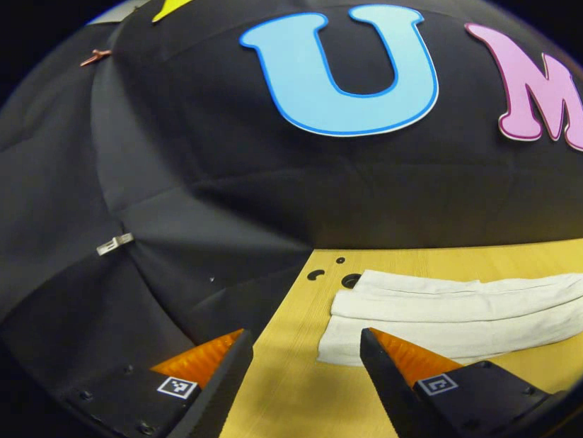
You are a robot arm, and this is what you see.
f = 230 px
### Is the surface at (167,305) farther from the camera than the surface at (485,243), or is it the other way around?
The surface at (167,305)

### From this vantage point, how far off is the surface at (340,203)?
0.490 metres

### What's the depth to the surface at (365,172)?
0.420 metres

### Work out how far the surface at (390,290) is from the camera's viewpoint.
0.411 metres

### How far away from the viewer does the surface at (135,135) sit?
0.481 metres

### For this image, determine the depth of the surface at (188,283).
0.591 metres

